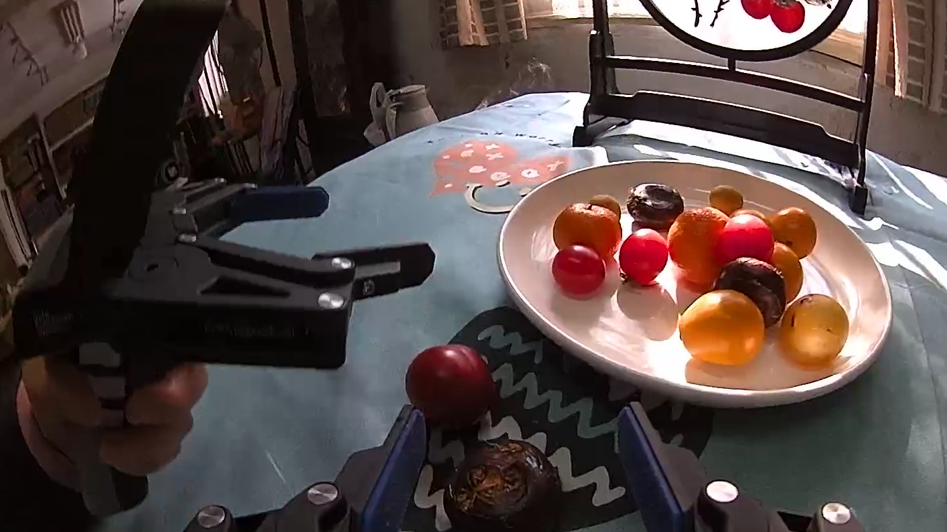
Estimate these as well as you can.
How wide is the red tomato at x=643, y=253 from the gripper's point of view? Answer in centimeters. 2.8 cm.
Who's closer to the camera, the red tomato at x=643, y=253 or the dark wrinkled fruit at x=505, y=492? The dark wrinkled fruit.
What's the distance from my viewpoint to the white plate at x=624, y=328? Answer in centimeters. 21.8 cm.
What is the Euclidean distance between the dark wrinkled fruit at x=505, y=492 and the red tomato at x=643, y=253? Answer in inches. 6.1 in.
